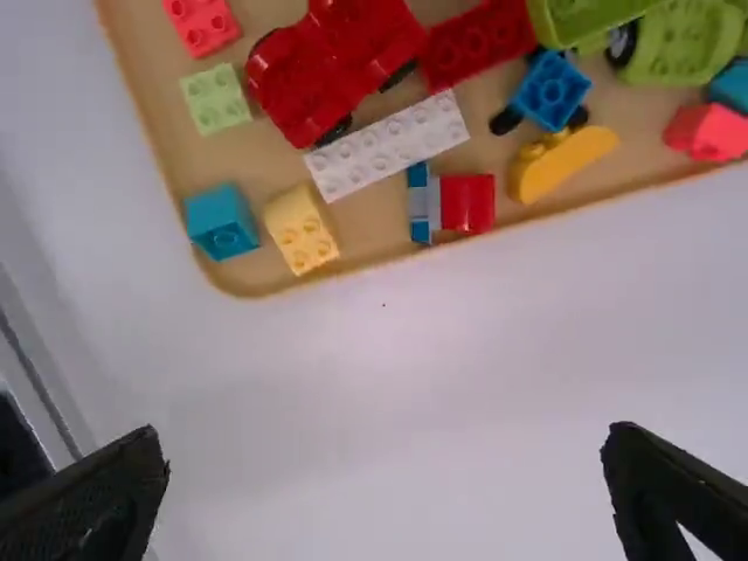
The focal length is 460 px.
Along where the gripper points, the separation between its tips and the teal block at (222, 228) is 19.9 cm.
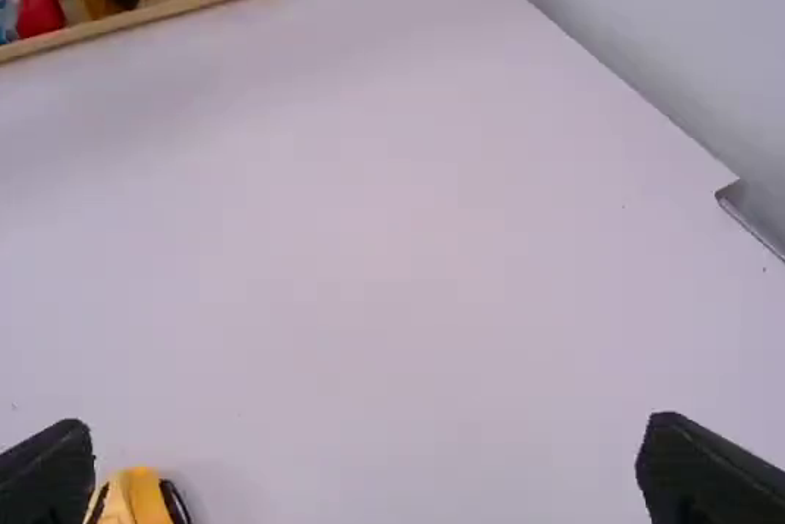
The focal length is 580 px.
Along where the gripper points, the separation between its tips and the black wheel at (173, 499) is 9.6 cm.
